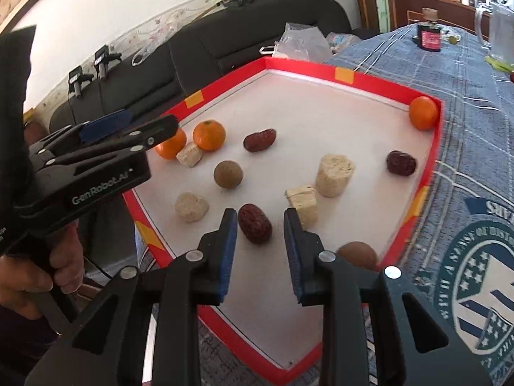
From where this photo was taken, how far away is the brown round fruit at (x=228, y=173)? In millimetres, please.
164 millimetres
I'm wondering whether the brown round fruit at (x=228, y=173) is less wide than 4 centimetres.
yes
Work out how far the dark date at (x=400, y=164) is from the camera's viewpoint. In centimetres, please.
14.2 centimetres
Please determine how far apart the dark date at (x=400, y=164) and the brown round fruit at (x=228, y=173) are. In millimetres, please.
133 millimetres
